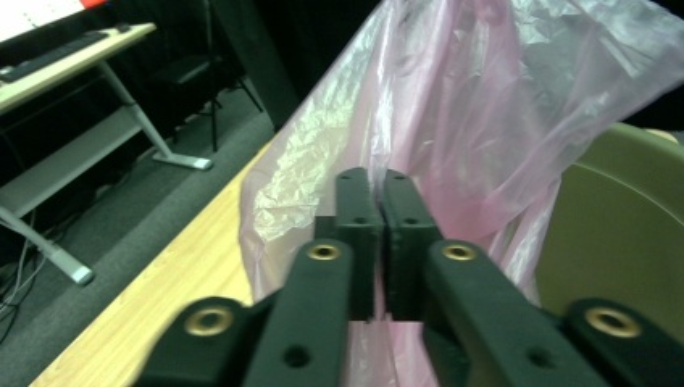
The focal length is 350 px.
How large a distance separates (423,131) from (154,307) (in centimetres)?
44.4

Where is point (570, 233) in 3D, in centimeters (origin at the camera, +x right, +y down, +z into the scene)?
(15.2, 2.6, 23.1)

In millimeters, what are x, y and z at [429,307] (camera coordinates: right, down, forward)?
(19, 25, 77)

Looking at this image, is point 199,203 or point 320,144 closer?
point 320,144

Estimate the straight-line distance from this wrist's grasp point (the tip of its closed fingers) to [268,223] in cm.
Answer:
4.2

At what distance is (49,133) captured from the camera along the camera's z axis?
1.72m

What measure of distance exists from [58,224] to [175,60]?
1139 millimetres

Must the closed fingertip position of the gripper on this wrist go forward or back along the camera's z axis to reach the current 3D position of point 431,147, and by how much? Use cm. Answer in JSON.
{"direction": "forward", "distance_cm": 3.3}

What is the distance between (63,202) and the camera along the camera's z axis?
72.76 inches

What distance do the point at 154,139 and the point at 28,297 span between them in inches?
37.49

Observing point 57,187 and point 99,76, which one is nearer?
point 57,187

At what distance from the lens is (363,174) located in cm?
10.9

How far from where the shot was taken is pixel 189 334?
55 mm

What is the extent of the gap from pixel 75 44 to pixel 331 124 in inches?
76.38

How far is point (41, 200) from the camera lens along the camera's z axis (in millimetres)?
1611

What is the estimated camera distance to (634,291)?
0.20 metres

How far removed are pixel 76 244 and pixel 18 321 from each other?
403mm

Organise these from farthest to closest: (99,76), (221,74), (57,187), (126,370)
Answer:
(221,74)
(99,76)
(57,187)
(126,370)

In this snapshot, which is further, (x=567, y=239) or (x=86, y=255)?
(x=86, y=255)

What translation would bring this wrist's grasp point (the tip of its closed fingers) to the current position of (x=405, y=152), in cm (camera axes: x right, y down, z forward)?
(1.4, -2.3, 1.5)

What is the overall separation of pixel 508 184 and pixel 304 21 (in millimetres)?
1392

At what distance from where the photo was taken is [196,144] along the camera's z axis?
2.15 meters

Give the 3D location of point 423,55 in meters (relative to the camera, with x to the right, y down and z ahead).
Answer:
(0.031, -0.053, 0.135)

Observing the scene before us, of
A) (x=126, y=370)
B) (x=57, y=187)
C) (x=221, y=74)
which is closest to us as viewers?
(x=126, y=370)

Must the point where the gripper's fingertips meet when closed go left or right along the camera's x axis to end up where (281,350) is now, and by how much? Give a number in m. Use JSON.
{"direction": "left", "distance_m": 0.018}

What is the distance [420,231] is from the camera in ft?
0.27

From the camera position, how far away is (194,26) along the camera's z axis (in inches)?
87.12
